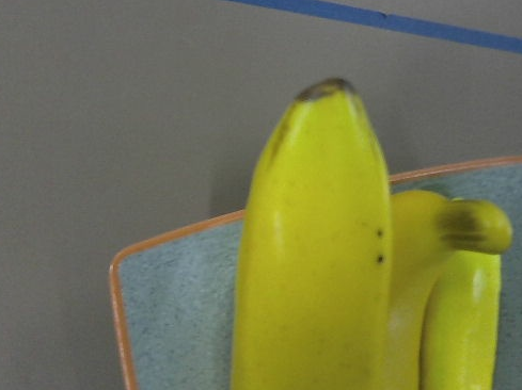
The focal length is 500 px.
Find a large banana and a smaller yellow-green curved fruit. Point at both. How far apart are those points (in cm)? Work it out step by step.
Large banana: pixel (313, 277), depth ≈ 10.3 cm
Smaller yellow-green curved fruit: pixel (462, 314), depth ≈ 21.5 cm
Difference across the image ≈ 8.9 cm
Depth difference = 21.5 - 10.3 = 11.2 cm
Straight-line distance = sqrt(difference across the image^2 + depth difference^2) = sqrt(8.9^2 + 11.2^2) = 14.3 cm
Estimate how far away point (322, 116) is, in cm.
10.7
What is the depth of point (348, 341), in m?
0.11
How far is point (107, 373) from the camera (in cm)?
25.5
